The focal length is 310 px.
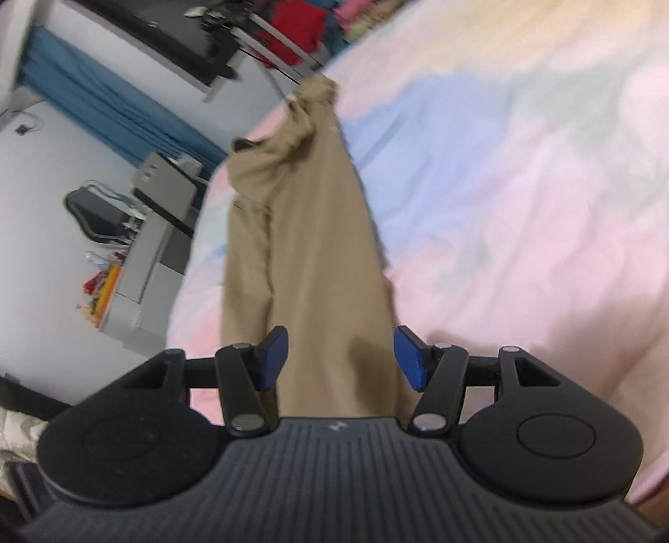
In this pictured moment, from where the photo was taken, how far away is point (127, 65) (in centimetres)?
134.5

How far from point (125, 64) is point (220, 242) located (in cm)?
184.7

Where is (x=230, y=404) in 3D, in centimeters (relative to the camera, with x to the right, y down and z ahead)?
(-2.5, 3.3, 6.2)

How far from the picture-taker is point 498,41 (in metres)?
0.273

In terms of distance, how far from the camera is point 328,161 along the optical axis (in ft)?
1.249

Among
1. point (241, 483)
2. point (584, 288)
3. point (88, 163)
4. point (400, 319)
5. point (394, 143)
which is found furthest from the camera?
point (88, 163)

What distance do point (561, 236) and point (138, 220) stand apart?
199.9cm

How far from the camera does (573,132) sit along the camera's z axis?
6.61 inches

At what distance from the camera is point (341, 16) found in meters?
1.092

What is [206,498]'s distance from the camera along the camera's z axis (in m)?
0.036

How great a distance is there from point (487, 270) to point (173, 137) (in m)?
2.138

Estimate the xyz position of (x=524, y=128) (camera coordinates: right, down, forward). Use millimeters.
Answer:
(151, -107, 205)

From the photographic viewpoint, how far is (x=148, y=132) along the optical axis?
5.430ft

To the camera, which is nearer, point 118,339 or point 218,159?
point 118,339

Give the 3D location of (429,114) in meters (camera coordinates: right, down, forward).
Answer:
(0.097, -0.159, 0.303)

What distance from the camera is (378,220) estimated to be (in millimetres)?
286

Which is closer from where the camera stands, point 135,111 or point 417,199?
point 417,199

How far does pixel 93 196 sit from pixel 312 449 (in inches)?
82.85

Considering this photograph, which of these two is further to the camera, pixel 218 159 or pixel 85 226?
pixel 218 159

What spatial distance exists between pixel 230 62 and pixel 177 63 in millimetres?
396

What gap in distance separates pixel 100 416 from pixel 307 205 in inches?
13.05

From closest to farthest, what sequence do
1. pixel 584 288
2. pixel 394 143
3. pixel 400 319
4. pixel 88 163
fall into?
1. pixel 584 288
2. pixel 400 319
3. pixel 394 143
4. pixel 88 163

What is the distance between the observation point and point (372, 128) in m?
0.368
